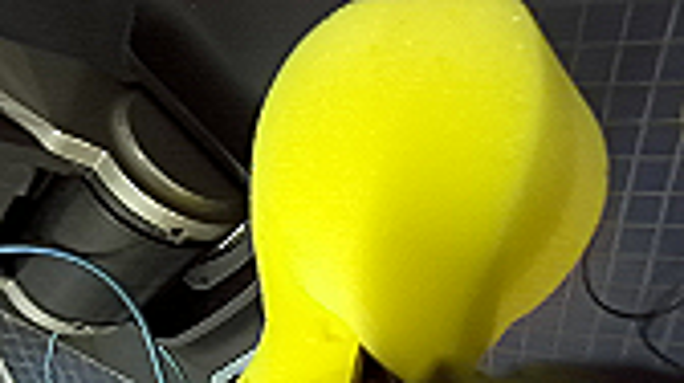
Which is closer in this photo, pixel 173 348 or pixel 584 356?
pixel 173 348

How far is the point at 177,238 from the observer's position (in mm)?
238

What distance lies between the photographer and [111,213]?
22.4cm

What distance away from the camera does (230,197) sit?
0.254 meters

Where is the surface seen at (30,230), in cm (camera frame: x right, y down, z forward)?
(-21.6, 2.5, 25.3)

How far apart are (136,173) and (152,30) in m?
0.112

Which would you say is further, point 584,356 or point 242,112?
point 584,356

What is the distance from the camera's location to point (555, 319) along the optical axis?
0.638 meters

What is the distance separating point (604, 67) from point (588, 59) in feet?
0.083

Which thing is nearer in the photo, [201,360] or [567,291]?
[201,360]

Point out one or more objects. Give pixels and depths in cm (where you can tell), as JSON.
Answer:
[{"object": "thin blue wire", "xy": [120, 291]}, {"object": "sponge", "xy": [429, 185]}, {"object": "dark blue floor", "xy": [633, 124], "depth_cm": 49.9}]

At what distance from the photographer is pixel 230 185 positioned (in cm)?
25.9

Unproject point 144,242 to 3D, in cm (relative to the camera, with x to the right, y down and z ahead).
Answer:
(-12.5, 3.2, 23.5)

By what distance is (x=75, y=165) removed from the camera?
210 mm

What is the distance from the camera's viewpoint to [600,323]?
62.8 cm

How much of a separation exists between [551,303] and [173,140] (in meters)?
0.665

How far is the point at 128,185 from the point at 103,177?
0.016m

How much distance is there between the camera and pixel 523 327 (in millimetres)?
654
